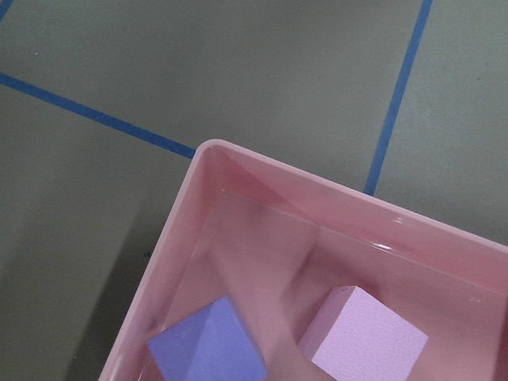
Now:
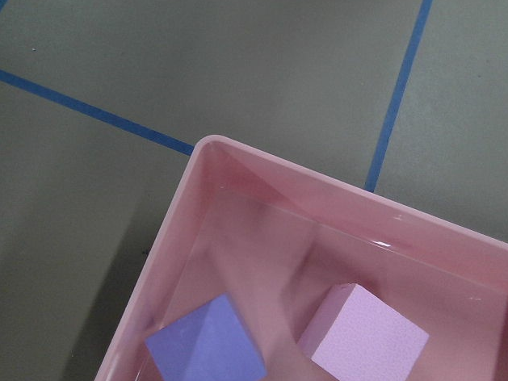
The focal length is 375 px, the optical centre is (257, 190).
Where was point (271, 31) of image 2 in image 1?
[272, 35]
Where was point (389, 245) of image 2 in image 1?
[389, 248]
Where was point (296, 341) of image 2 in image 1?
[297, 343]
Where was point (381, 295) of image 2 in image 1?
[381, 297]
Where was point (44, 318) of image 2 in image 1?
[47, 320]
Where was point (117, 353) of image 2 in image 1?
[120, 355]
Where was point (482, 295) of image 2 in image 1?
[481, 297]
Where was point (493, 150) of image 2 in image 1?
[492, 153]
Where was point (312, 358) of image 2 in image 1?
[313, 360]
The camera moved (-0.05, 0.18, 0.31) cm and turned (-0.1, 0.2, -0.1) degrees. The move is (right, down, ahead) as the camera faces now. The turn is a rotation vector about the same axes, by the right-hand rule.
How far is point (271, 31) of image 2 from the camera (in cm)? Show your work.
In image 1: (272, 35)
Lens distortion: small
Corrected for the turn = (272, 35) rotated by (0.1, -0.2, 0.1) degrees = (271, 34)
Parallax in y = 34 - 31 = 3 px, too small to triangulate
Depth ≈ 37.9 cm
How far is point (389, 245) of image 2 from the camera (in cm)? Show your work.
In image 1: (389, 248)
Lens distortion: small
Corrected for the turn = (389, 248) rotated by (0.1, -0.2, 0.1) degrees = (387, 247)
Parallax in x = 387 - 389 = -2 px, too small to triangulate
Depth ≈ 32.9 cm
